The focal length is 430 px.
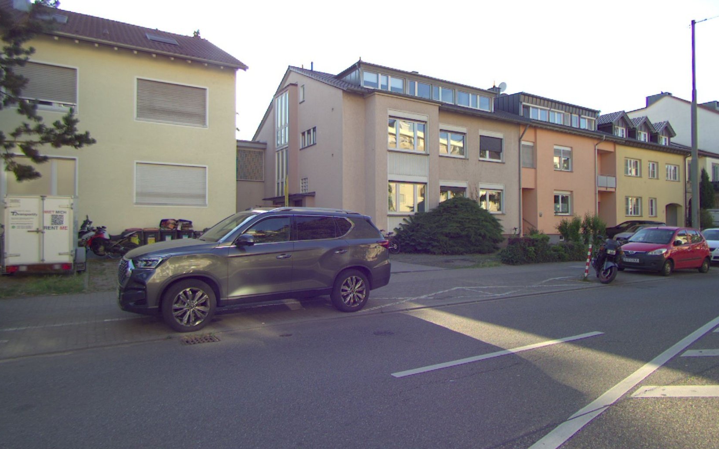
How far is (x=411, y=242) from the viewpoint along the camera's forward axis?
21.1 meters

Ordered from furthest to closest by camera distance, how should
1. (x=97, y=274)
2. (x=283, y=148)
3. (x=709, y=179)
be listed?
(x=709, y=179)
(x=283, y=148)
(x=97, y=274)

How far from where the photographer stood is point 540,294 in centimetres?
966

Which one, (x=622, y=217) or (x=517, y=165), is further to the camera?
(x=622, y=217)

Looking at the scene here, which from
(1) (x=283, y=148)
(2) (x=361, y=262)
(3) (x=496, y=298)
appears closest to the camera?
(2) (x=361, y=262)

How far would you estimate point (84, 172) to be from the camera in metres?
15.1

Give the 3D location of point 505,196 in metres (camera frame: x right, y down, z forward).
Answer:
(9.17, -1.68, 27.47)

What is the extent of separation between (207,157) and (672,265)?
59.5ft

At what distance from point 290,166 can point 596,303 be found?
19.4 metres

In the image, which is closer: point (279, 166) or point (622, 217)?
point (279, 166)

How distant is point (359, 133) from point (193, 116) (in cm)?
805

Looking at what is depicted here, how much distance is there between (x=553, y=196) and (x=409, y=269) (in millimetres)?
23092

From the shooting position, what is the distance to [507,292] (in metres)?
9.80

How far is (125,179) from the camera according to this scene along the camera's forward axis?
51.9 ft

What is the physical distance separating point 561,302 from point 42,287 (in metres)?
10.7

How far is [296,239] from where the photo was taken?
23.6 feet

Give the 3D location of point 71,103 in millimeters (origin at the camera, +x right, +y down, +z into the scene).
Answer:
(-10448, -4210, 14960)

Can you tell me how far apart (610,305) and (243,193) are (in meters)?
25.2

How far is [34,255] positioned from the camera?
962 centimetres

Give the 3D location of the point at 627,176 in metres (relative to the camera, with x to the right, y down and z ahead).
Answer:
(21.49, -3.67, 35.33)

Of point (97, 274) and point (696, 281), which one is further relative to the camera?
point (696, 281)

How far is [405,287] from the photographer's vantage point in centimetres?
1032

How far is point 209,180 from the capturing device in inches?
689
